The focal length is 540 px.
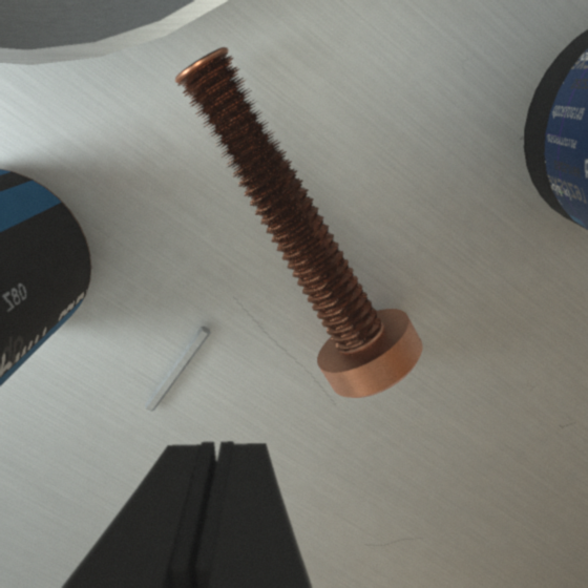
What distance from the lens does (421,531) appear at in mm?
207

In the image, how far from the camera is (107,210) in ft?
0.537

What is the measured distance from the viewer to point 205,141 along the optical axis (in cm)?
15.6

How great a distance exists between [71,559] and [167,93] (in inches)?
7.20

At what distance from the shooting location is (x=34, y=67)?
14.9 cm

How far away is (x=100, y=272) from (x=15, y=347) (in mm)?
51

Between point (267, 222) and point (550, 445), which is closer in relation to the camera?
point (267, 222)

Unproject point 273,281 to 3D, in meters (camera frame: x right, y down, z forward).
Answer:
(-0.006, -0.004, 0.171)

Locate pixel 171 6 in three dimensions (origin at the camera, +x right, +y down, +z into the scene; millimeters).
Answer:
(-26, -61, 115)

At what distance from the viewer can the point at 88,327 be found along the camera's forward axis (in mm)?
178

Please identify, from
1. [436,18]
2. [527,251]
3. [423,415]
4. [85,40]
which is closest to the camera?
[85,40]

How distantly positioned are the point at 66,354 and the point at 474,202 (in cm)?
14.0

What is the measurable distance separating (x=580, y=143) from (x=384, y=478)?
13.1 cm

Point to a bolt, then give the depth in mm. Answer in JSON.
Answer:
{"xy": [303, 239], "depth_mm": 143}

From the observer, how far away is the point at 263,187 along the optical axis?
0.139 meters

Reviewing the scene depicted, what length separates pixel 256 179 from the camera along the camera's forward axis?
0.460ft

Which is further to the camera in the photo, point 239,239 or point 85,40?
point 239,239

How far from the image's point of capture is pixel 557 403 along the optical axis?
18.4cm
